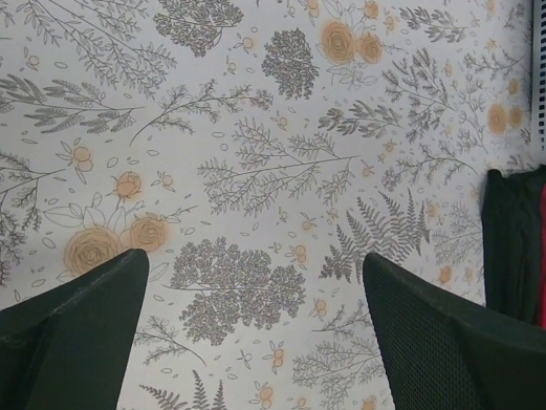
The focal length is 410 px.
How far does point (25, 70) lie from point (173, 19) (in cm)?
11.3

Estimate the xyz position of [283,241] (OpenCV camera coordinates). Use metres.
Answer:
(0.009, 0.033, 0.371)

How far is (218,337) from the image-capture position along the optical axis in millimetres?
341

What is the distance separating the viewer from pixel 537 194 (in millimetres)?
509

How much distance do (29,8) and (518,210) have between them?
0.531 metres

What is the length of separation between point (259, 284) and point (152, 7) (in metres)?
0.237

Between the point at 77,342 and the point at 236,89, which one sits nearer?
the point at 77,342

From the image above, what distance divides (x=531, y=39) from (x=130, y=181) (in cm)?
55.7

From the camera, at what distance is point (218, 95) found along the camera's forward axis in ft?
1.093

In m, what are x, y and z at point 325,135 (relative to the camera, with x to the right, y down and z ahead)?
(0.049, -0.065, 0.390)

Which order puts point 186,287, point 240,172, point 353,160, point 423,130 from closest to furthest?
1. point 186,287
2. point 240,172
3. point 353,160
4. point 423,130

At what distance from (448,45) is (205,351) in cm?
41.8

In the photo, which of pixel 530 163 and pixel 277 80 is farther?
pixel 530 163

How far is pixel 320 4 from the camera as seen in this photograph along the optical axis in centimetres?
38.2

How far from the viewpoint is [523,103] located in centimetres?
55.5

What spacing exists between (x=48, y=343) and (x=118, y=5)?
0.280 meters

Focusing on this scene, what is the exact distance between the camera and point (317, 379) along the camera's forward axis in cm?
39.7

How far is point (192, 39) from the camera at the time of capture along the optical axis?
320 mm

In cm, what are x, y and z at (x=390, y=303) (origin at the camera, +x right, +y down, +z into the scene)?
(3.4, 2.9, 12.1)

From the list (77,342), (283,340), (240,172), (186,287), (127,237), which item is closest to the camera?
(77,342)

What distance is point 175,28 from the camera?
31.3cm

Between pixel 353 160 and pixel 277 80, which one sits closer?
pixel 277 80

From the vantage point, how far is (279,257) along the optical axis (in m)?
0.369
